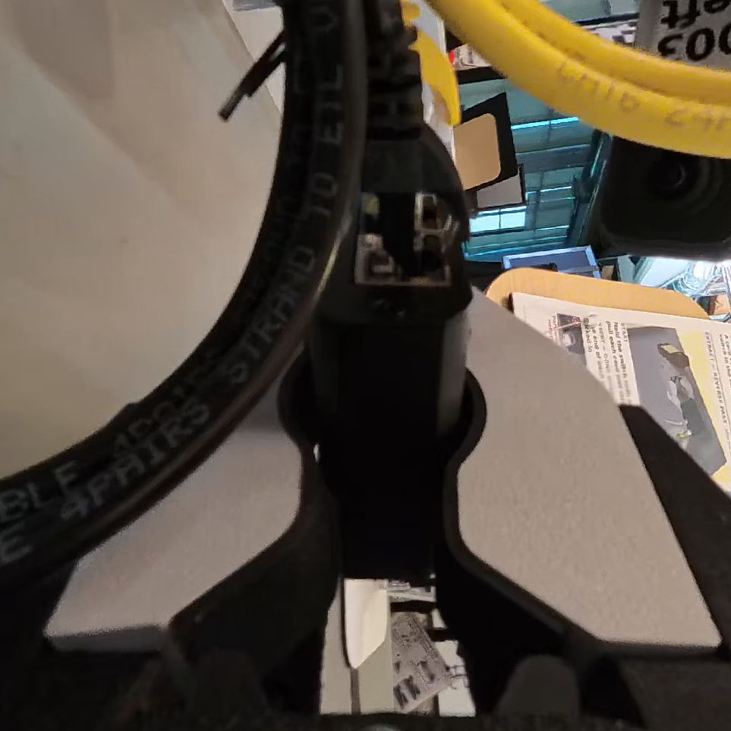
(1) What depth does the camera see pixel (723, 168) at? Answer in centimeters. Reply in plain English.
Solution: Somewhere near 16.6cm.
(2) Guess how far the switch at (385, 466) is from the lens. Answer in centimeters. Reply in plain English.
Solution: The switch at (385, 466) sits about 8.9cm away.
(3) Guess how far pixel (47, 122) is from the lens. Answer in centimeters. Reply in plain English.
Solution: Looks like 16.1cm.
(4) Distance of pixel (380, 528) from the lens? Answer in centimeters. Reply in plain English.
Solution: 9.6cm, roughly.
